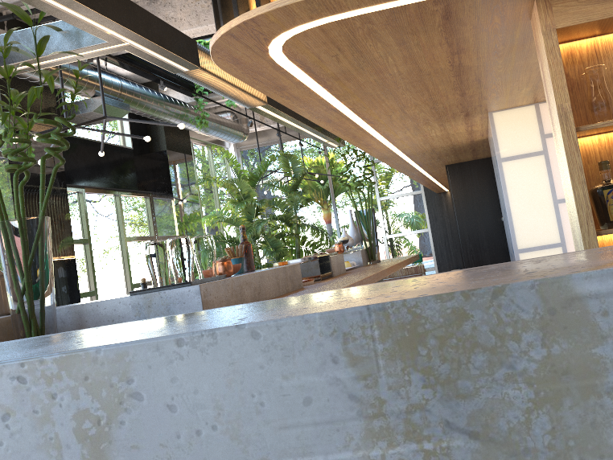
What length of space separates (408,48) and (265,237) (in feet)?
29.2

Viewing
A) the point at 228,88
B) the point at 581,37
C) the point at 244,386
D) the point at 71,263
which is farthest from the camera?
the point at 71,263

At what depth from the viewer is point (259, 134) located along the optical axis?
1571 cm

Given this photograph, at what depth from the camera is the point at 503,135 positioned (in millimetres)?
4935

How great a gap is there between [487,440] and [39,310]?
101 inches

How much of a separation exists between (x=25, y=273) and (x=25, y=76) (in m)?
5.24

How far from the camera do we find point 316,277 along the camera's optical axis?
4.95 meters

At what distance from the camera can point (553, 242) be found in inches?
191

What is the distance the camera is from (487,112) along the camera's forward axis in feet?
16.3

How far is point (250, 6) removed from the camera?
7.90ft

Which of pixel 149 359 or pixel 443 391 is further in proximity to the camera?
pixel 149 359

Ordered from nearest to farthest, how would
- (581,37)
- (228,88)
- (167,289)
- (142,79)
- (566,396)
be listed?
1. (566,396)
2. (581,37)
3. (167,289)
4. (228,88)
5. (142,79)

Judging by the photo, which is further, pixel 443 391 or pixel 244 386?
pixel 244 386

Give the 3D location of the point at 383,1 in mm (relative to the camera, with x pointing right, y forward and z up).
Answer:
(250, 2285, 751)

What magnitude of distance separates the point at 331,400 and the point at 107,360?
216 millimetres

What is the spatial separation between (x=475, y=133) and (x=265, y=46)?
12.5 ft

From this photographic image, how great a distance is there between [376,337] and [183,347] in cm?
18

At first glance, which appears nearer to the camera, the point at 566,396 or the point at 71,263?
the point at 566,396

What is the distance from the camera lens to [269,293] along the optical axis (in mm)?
3799

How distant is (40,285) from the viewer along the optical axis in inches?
114

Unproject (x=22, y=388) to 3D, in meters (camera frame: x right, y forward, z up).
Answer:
(-0.27, 0.72, -0.15)

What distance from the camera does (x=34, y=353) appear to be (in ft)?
2.46

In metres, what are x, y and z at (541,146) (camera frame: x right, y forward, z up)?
(1.64, 4.87, 0.58)
